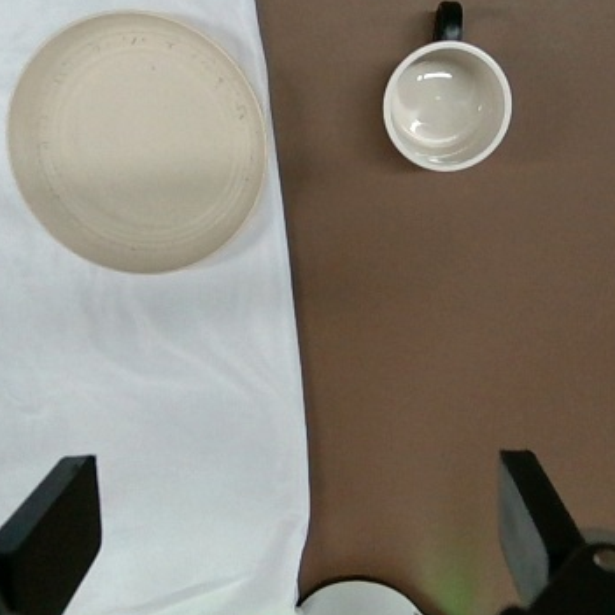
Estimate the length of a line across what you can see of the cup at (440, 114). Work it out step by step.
Physical size ≈ 10.7 cm
Edge pixels: (410, 158), (484, 52)
Size in the image = √((484 − 410)² + (158 − 52)²) = 129 px
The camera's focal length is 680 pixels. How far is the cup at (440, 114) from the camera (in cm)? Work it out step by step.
Distance = focal length × physical size ÷ size in the image = 680 × 10.7 ÷ 129 = 56.4 cm
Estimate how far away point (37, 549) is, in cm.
11.9
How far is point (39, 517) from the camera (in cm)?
12.1
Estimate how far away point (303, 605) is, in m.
0.696
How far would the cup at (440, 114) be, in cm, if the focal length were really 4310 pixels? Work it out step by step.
Distance = focal length × physical size ÷ size in the image = 4310 × 10.7 ÷ 129 = 357.5 cm
